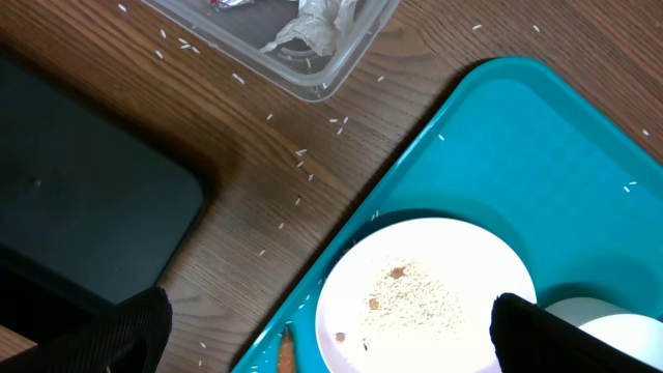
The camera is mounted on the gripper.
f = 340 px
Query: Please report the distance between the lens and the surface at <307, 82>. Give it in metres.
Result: 0.263 m.
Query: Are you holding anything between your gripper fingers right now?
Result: No, my gripper fingers are open and nothing is held between them.
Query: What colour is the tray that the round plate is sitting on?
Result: Teal blue
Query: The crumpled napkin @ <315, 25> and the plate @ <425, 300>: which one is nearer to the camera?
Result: The crumpled napkin.
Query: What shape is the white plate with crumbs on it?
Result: The white plate is round.
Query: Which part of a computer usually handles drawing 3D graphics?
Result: The graphics card (GPU)
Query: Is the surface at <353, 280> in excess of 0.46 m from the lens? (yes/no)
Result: No.
